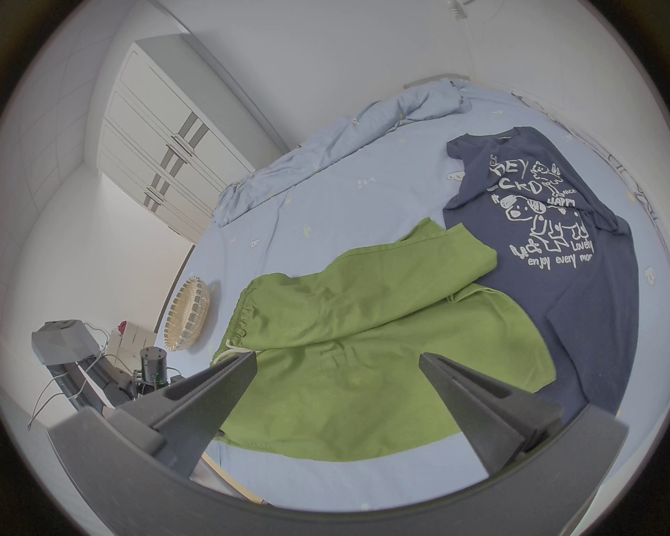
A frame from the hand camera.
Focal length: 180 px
> Depth check: is the spot at pixel (x=341, y=403) in front of the spot at pixel (x=418, y=258) from the camera's point of view? True or false?
true
> Depth check: is the spot at pixel (x=458, y=241) in front of the spot at pixel (x=273, y=210) from the camera's point of view? True or false?
true
> Depth check: is the spot at pixel (x=282, y=386) in front of the spot at pixel (x=295, y=143) from the camera's point of view? True or false?
true
> The spot at pixel (x=394, y=232) — depth, in centimeters?
The distance between the camera and the spot at pixel (x=394, y=232) comes out to 31.4 centimeters.
> Can you estimate how far the spot at pixel (x=458, y=241) is from the spot at pixel (x=273, y=210), in centimeters?
The 3D distance between the spot at pixel (x=273, y=210) and the spot at pixel (x=458, y=241) comes to 61.0 centimeters.
